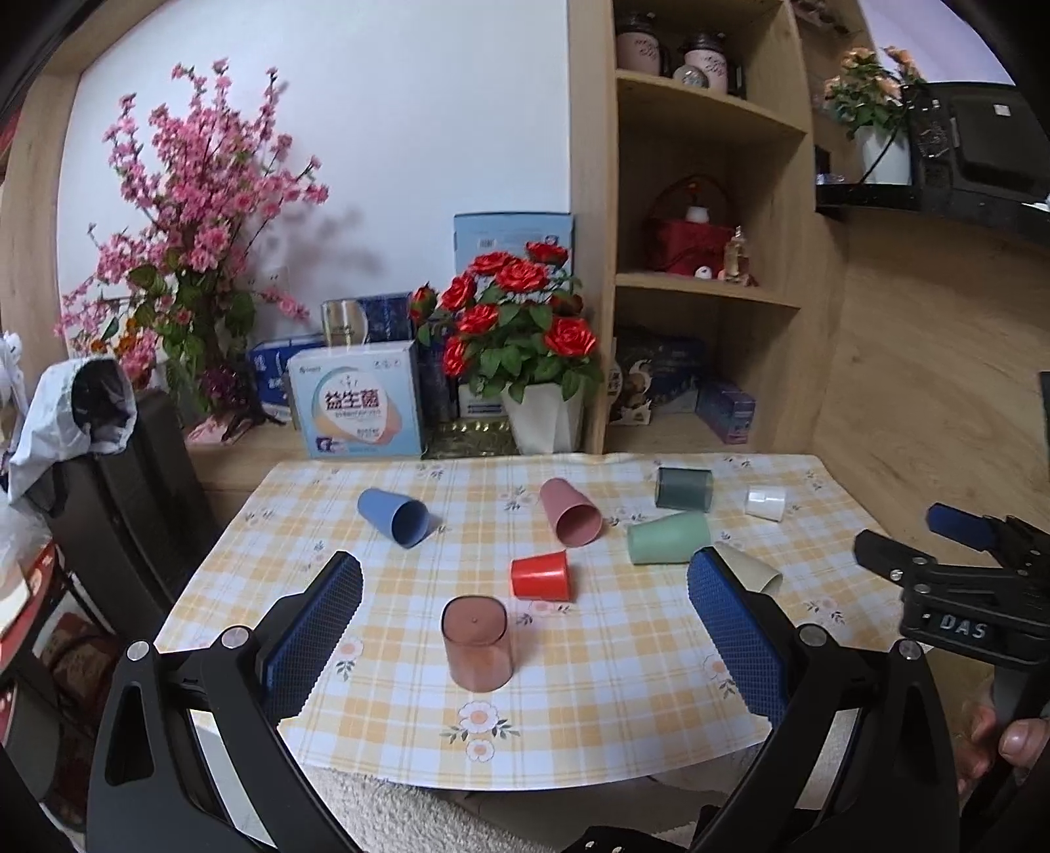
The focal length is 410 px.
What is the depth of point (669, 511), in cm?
61.4
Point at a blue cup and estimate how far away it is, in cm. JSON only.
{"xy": [380, 510], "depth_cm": 53.0}
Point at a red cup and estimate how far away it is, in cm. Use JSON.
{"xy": [541, 575], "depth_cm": 43.7}
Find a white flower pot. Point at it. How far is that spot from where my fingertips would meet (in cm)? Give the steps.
Where the fingertips would meet: at (521, 541), depth ≈ 13.1 cm
White flower pot: at (545, 424), depth ≈ 73.1 cm
Ahead = object depth - fingertip depth = 73.1 - 13.1 = 60.0 cm
Right of the fingertips ≈ 4.2 cm
Down from the fingertips ≈ -5.6 cm
Straight-line distance = sqrt(ahead^2 + right^2 + down^2) = sqrt(60.0^2 + 4.2^2 + (-5.6)^2) = 60.4 cm
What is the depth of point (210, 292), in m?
0.756
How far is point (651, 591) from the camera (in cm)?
46.8
